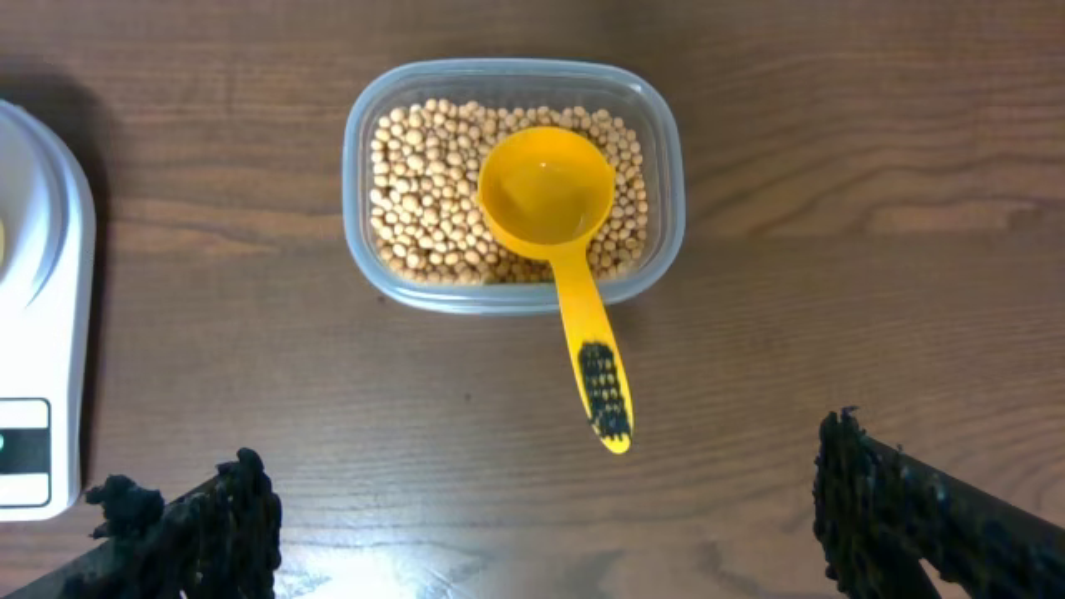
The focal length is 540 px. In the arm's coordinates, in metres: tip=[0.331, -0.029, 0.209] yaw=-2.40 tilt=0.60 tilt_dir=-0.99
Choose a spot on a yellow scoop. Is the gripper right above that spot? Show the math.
Yellow scoop: at (544, 185)
Going straight down, the gripper lands at: (487, 417)
Error right in the image ~ 0.025 m
Error up in the image ~ 0.118 m
Image right, in the arm's axes = (cos(yaw), sin(yaw)) = (cos(-2.40), sin(-2.40)) = (-0.737, -0.675)
Image up, in the arm's axes = (-sin(yaw), cos(yaw)) = (0.675, -0.737)
Move = error right * image right + error up * image up = 0.025 * (-0.737, -0.675) + 0.118 * (0.675, -0.737) = (0.061, -0.104) m
Goal = tip + move = (0.331, -0.029) + (0.061, -0.104) = (0.392, -0.133) m
Length of the move = sqrt(0.061**2 + (-0.104)**2) = 0.121 m
Lined up (within 0.02 m)? 0.121 >= 0.02, so no
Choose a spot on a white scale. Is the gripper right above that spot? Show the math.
White scale: at (45, 198)
Going straight down, the gripper lands at: (487, 417)
Error right in the image ~ -0.223 m
Error up in the image ~ 0.109 m
Image right, in the arm's axes = (cos(yaw), sin(yaw)) = (cos(-2.40), sin(-2.40)) = (-0.737, -0.675)
Image up, in the arm's axes = (-sin(yaw), cos(yaw)) = (0.675, -0.737)
Move = error right * image right + error up * image up = -0.223 * (-0.737, -0.675) + 0.109 * (0.675, -0.737) = (0.238, 0.070) m
Goal = tip + move = (0.331, -0.029) + (0.238, 0.070) = (0.569, 0.041) m
Length of the move = sqrt(0.238**2 + 0.070**2) = 0.248 m
Lined up (within 0.02 m)? 0.248 >= 0.02, so no
